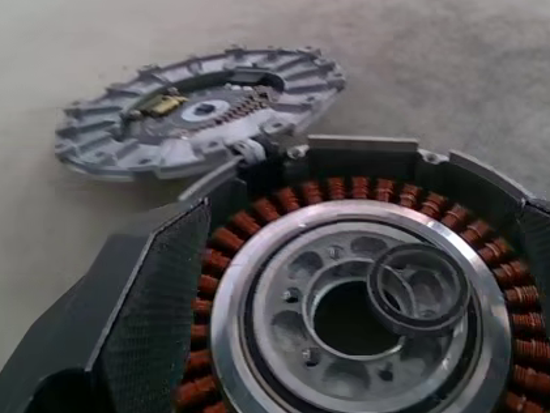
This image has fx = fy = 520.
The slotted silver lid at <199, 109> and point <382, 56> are 77 mm apart.
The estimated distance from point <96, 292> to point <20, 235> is 92 mm.
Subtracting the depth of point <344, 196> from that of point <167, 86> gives 50 mm.
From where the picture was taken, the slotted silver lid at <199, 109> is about 165 mm away.
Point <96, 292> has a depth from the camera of 68 mm.
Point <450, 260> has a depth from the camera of 111 mm.
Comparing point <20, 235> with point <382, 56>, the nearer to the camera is point <20, 235>.
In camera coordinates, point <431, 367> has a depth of 101 mm.
